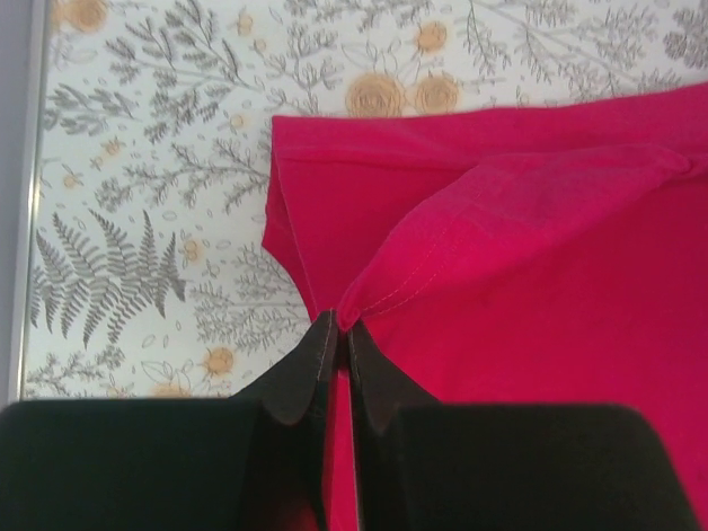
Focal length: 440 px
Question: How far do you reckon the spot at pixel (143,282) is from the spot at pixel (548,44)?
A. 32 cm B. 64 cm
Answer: A. 32 cm

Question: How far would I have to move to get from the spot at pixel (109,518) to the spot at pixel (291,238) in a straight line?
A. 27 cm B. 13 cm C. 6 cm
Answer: A. 27 cm

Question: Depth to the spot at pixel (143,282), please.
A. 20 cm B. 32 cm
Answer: B. 32 cm

